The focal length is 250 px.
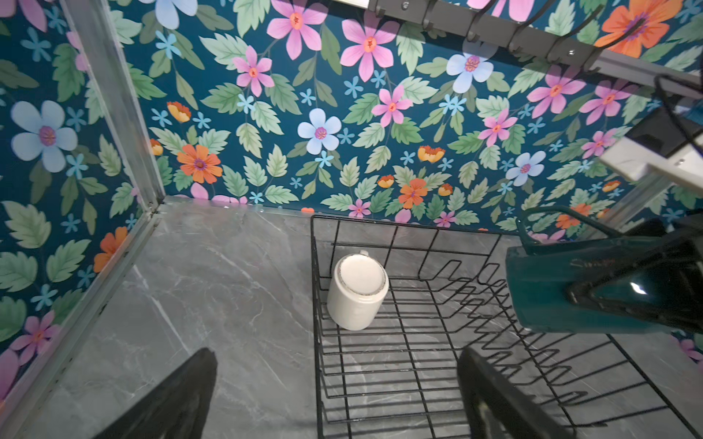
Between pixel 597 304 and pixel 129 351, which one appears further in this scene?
pixel 129 351

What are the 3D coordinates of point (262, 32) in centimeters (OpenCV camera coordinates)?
(-12.6, -28.8, 39.9)

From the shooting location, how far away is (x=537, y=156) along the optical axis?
0.574 m

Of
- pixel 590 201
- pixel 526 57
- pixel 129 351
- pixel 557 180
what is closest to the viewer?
pixel 129 351

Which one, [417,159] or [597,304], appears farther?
[417,159]

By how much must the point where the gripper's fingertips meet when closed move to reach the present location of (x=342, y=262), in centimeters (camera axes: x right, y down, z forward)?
(0.3, 0.8, 27.4)

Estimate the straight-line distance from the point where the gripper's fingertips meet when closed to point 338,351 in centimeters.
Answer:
31.5

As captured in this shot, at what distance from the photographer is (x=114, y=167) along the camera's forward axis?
0.448 m

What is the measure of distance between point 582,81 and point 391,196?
1.372 feet

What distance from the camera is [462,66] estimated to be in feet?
1.472

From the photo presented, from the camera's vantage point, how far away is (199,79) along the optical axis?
43.2cm

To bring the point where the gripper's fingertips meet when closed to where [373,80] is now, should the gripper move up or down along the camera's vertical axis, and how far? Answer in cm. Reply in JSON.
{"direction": "up", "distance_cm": 29.4}

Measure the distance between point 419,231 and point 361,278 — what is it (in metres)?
0.327

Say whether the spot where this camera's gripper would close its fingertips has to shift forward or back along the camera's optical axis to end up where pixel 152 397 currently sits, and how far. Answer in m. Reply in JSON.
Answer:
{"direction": "back", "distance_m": 0.025}

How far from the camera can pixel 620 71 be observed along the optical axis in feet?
1.429

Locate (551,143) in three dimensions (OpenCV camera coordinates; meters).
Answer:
(0.483, -0.165, 0.557)

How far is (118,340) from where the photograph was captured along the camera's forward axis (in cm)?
33.2

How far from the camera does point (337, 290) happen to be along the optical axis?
35.0cm

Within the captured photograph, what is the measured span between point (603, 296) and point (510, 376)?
29.6 centimetres

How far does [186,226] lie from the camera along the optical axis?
0.491 m

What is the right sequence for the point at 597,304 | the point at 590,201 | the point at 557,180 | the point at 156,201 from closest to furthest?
the point at 597,304 → the point at 156,201 → the point at 557,180 → the point at 590,201

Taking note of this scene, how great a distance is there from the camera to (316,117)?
1.595 feet

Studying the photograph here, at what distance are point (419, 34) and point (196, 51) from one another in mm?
375

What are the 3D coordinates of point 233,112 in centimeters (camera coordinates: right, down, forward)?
(-20.2, -19.4, 46.8)

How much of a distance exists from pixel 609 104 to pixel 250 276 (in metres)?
0.792

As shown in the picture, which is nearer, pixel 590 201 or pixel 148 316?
pixel 148 316

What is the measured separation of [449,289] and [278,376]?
1.195 ft
